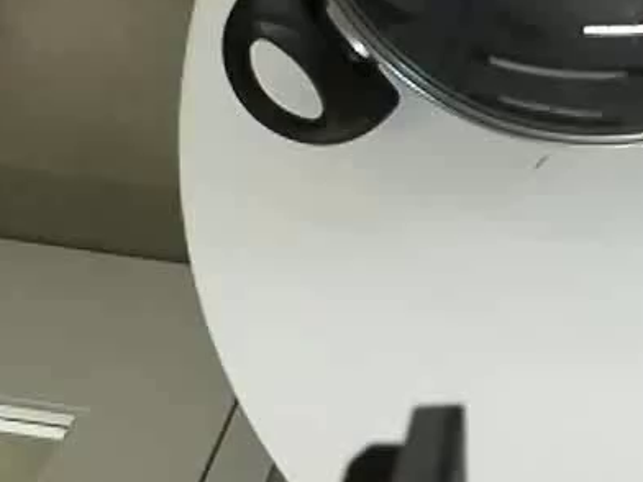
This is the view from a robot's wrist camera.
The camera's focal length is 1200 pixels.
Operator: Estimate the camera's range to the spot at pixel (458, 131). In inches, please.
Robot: The camera is 26.9 inches from the spot at pixel (458, 131).
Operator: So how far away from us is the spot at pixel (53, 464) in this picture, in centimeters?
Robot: Looks like 144.8 centimeters.
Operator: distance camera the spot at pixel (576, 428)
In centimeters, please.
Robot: 76.7 centimeters, roughly.
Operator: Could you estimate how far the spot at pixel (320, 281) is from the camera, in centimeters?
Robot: Roughly 76.1 centimeters from the viewpoint.
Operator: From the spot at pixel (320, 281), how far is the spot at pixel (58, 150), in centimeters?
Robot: My estimate is 101.4 centimeters.
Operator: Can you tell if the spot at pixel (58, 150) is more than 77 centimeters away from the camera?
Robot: Yes
